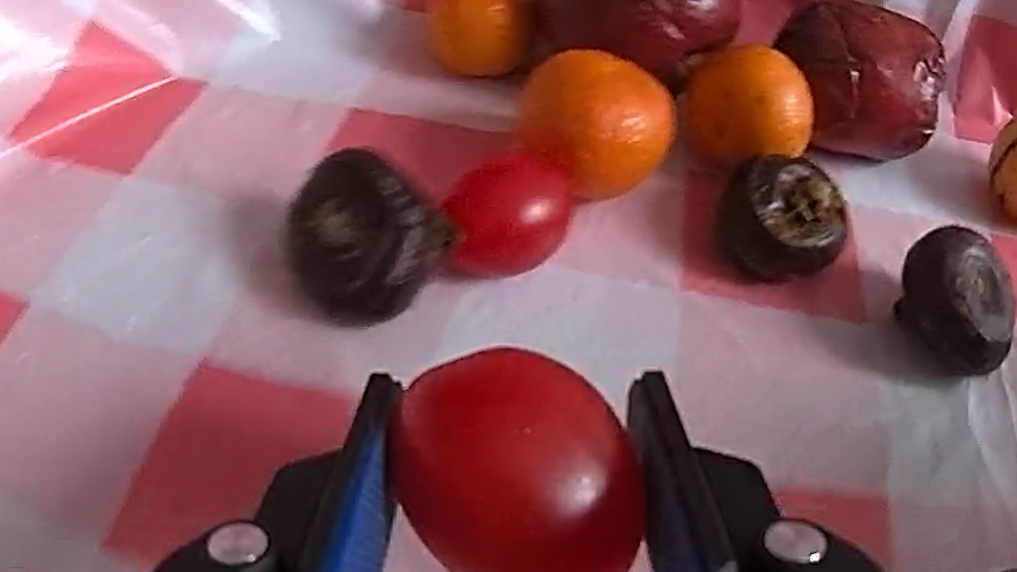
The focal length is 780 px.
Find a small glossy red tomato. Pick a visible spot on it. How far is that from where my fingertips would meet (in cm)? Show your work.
Where the fingertips would meet: pixel (521, 410), depth ≈ 13.1 cm
Small glossy red tomato: pixel (512, 466), depth ≈ 9.4 cm
Forward = object depth - fingertip depth = 9.4 - 13.1 = -3.7 cm
Right of the fingertips ≈ -0.1 cm
Down from the fingertips ≈ -0.2 cm
Total distance = √(forward² + right² + down²) = √((-3.7)² + (-0.1)² + (-0.2)²) = 3.7 cm
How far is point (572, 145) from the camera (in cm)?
20.7
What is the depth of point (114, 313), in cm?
18.2
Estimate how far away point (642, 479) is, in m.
0.102
